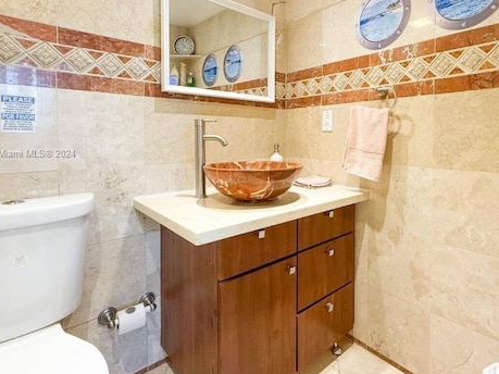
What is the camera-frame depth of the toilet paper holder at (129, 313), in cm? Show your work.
Edges: (98, 324), (156, 301)
Actual size across the view ≈ 26.9 cm
Apparent size = √((156 − 98)² + (324 − 301)²) = 62 px
Focal length ≈ 280 px
Distance = focal length × actual size ÷ apparent size = 280 × 26.9 ÷ 62 = 121.5 cm
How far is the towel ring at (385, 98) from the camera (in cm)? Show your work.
Edges: (379, 86), (392, 109)
Actual size across the view ≈ 13.0 cm
Apparent size = √((392 − 379)² + (109 − 86)²) = 26 px
Distance = focal length × actual size ÷ apparent size = 280 × 13.0 ÷ 26 = 140.0 cm
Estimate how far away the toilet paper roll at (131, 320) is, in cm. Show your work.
Edges: (115, 323), (146, 312)
Actual size across the view ≈ 14.2 cm
Apparent size = √((146 − 115)² + (323 − 312)²) = 33 px
Distance = focal length × actual size ÷ apparent size = 280 × 14.2 ÷ 33 = 120.5 cm
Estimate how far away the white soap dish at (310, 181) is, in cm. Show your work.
Edges: (294, 182), (332, 182)
Actual size across the view ≈ 21.4 cm
Apparent size = 332 − 294 = 38 px
Distance = focal length × actual size ÷ apparent size = 280 × 21.4 ÷ 38 = 157.7 cm
